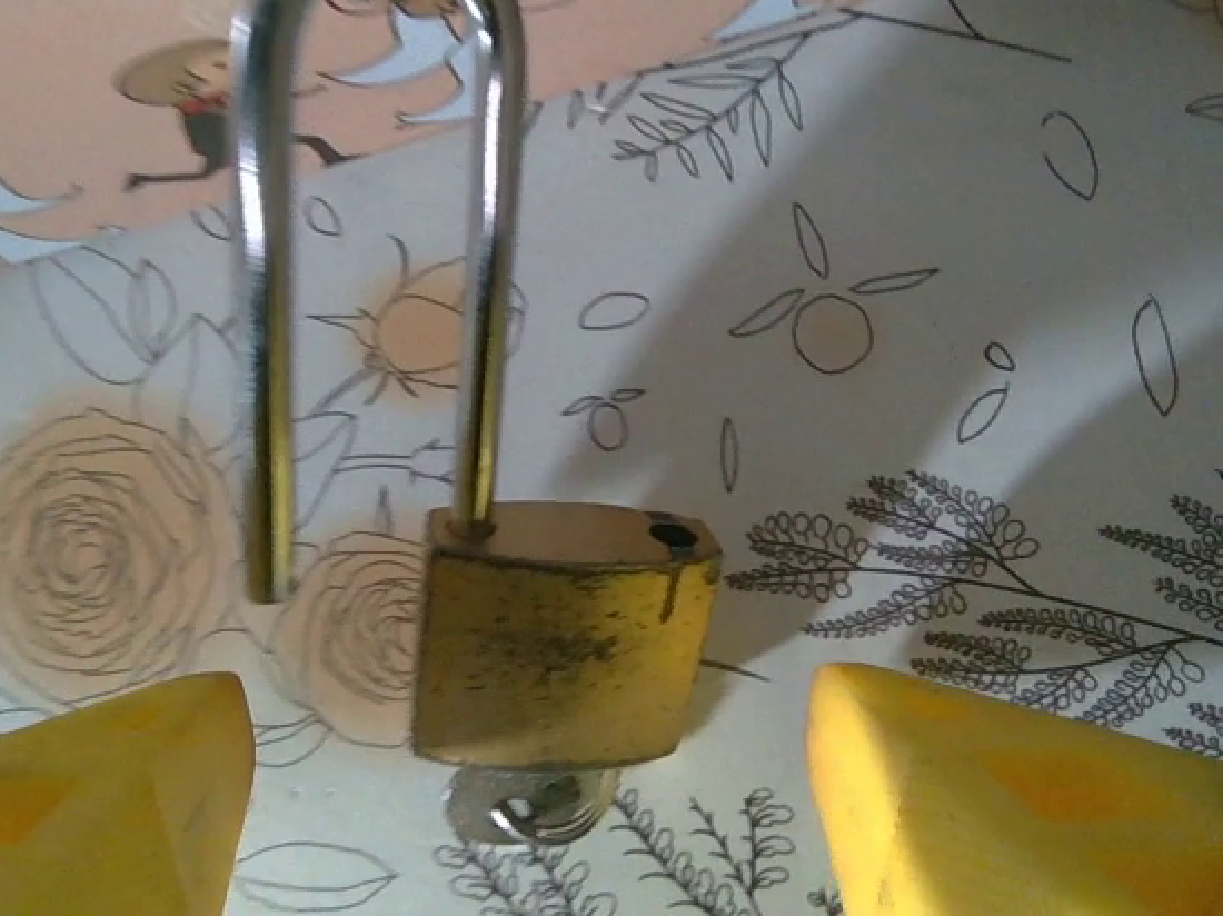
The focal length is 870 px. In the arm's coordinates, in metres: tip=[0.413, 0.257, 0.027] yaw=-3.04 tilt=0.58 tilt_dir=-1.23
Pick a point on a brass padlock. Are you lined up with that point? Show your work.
Brass padlock: at (563, 632)
Going straight down, the gripper lands at: (528, 712)
Gap right in the image ≈ 0.005 m
Gap up in the image ≈ 0.010 m
Image right, in the arm's axes = (cos(yaw), sin(yaw)) = (cos(-3.04), sin(-3.04)) = (-0.995, -0.101)
Image up, in the arm's axes = (-sin(yaw), cos(yaw)) = (0.101, -0.995)
Move = gap right × image right + gap up × image up = 0.005 × (-0.995, -0.101) + 0.010 × (0.101, -0.995) = (-0.004, -0.010) m
Goal = tip + move = (0.413, 0.257) + (-0.004, -0.010) = (0.409, 0.247) m
Length of the move = √((-0.004)² + (-0.010)²) = 0.011 m
Lined up (within 0.02 m)? 0.011 < 0.02, so yes
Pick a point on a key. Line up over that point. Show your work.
Key: at (523, 808)
Going straight down, the gripper lands at: (528, 712)
Gap right in the image ≈ -0.002 m
Gap up in the image ≈ -0.014 m
Image right, in the arm's axes = (cos(yaw), sin(yaw)) = (cos(-3.04), sin(-3.04)) = (-0.995, -0.101)
Image up, in the arm's axes = (-sin(yaw), cos(yaw)) = (0.101, -0.995)
Move = gap right × image right + gap up × image up = -0.002 × (-0.995, -0.101) + (-0.014) × (0.101, -0.995) = (0.001, 0.014) m
Goal = tip + move = (0.413, 0.257) + (0.001, 0.014) = (0.414, 0.271) m
Length of the move = √(0.001² + 0.014²) = 0.014 m
Already lined up (within 0.02 m)? 0.014 < 0.02, so yes
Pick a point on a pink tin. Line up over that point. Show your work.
Pink tin: at (1, 94)
Going straight down, the gripper lands at: (528, 712)
Gap right in the image ≈ -0.041 m
Gap up in the image ≈ 0.059 m
Image right, in the arm's axes = (cos(yaw), sin(yaw)) = (cos(-3.04), sin(-3.04)) = (-0.995, -0.101)
Image up, in the arm's axes = (-sin(yaw), cos(yaw)) = (0.101, -0.995)
Move = gap right × image right + gap up × image up = -0.041 × (-0.995, -0.101) + 0.059 × (0.101, -0.995) = (0.047, -0.055) m
Goal = tip + move = (0.413, 0.257) + (0.047, -0.055) = (0.460, 0.202) m
Length of the move = √(0.047² + (-0.055)²) = 0.072 m
Already lined up (within 0.02 m)? 0.072 ≥ 0.02, so no
